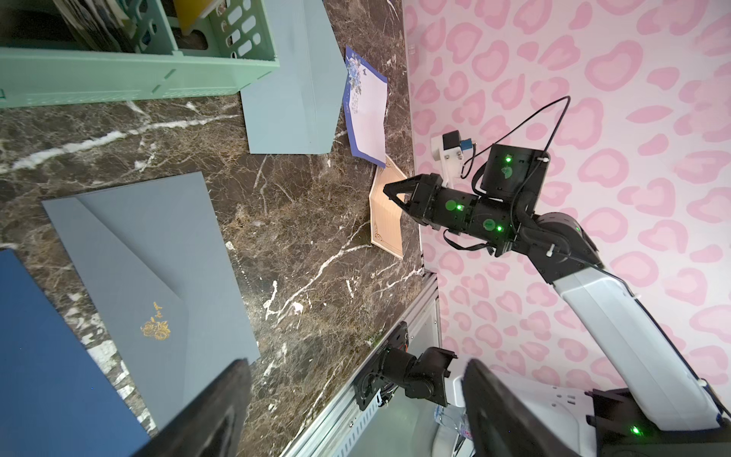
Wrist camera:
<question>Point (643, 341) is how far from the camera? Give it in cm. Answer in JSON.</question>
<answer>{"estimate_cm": 27.8}</answer>
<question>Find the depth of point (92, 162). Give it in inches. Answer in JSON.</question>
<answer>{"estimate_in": 7.9}</answer>
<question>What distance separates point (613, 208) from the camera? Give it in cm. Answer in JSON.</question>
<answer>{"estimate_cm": 50.7}</answer>
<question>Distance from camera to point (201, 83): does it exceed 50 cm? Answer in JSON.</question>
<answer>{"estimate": false}</answer>
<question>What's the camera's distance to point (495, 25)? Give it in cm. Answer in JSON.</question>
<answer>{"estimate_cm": 53.1}</answer>
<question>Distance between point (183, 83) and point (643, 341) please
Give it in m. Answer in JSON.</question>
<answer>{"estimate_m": 0.513}</answer>
